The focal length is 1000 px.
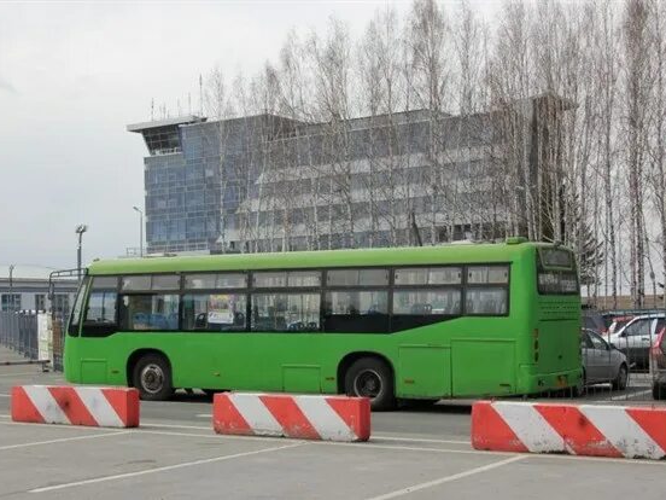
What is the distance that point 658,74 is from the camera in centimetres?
4303

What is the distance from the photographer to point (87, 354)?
2117 centimetres

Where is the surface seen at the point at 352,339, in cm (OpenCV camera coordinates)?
(36, 165, 1826)

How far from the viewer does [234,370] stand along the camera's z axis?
19.4 metres

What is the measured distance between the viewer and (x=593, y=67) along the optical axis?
44.4 m

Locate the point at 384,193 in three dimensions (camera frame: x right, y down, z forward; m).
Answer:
(2.46, -2.70, 48.04)

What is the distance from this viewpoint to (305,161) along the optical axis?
2028 inches

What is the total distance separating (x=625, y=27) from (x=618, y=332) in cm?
2167

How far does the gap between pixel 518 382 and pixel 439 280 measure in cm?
224

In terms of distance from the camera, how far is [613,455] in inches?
450

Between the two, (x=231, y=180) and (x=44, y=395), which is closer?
(x=44, y=395)

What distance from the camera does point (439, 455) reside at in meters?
11.9

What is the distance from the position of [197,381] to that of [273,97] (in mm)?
34409

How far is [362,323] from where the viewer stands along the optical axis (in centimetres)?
1827

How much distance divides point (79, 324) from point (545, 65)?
95.2 feet

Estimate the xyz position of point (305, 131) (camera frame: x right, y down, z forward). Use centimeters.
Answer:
(-138, -605, 5067)

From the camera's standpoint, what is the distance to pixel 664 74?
4300 cm

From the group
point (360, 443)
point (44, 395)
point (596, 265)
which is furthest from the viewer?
point (596, 265)

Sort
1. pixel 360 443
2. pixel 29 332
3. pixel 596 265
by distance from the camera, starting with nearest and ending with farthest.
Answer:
pixel 360 443 → pixel 29 332 → pixel 596 265

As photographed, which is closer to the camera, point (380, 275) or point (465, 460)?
point (465, 460)

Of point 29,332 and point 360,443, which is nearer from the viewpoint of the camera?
point 360,443

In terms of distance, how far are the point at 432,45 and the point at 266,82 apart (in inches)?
423

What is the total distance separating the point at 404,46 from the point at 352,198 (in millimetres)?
8028
